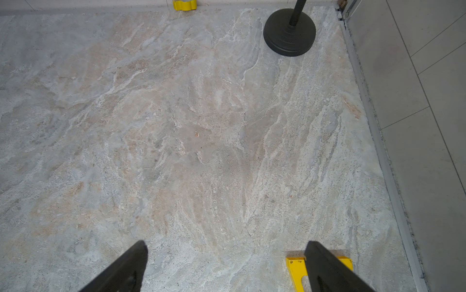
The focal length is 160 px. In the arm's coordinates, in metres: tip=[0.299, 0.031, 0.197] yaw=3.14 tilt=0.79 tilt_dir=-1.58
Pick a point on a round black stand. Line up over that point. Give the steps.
Round black stand: at (288, 27)
Going straight down, the gripper lands at: (227, 224)
Gap right in the image ~ 0.137 m
Gap up in the image ~ 0.386 m
Image right, in the arm's axes = (cos(yaw), sin(yaw)) = (cos(3.14), sin(3.14)) = (-1.000, 0.002)
Image up, in the arm's axes = (-sin(yaw), cos(yaw)) = (-0.002, -1.000)
Move = gap right * image right + gap up * image up = 0.137 * (-1.000, 0.002) + 0.386 * (-0.002, -1.000) = (-0.138, -0.386) m
Target = tip + move = (0.299, 0.031) + (-0.138, -0.386) = (0.161, -0.355) m
Distance to move = sqrt((-0.138)**2 + (-0.386)**2) = 0.410 m
Lined up already (within 0.02 m)? 0.410 >= 0.02, so no
